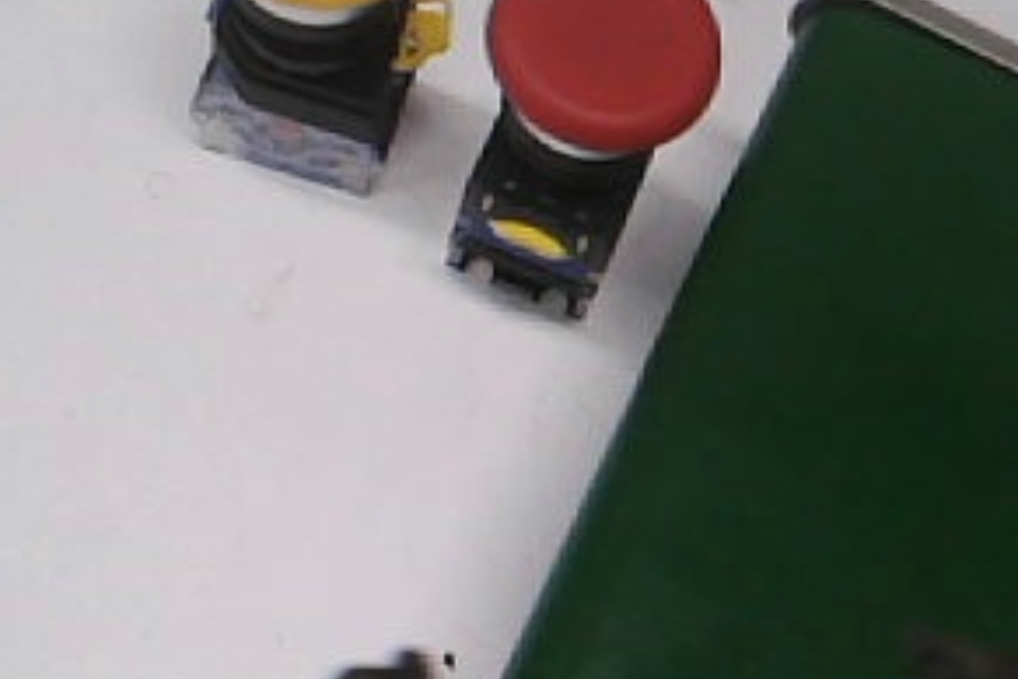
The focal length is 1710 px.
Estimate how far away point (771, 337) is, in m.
0.269
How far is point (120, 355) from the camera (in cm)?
31.6
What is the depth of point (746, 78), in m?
0.364
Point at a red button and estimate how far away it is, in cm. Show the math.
Position in the image: (599, 29)
Opposite edges: (491, 45), (718, 45)
Span in pixels = 718 - 491 = 227 px
Real span: about 3.7 cm
Distance = focal length * real span / span in pixels = 1710 * 3.7 / 227 = 27.9 cm
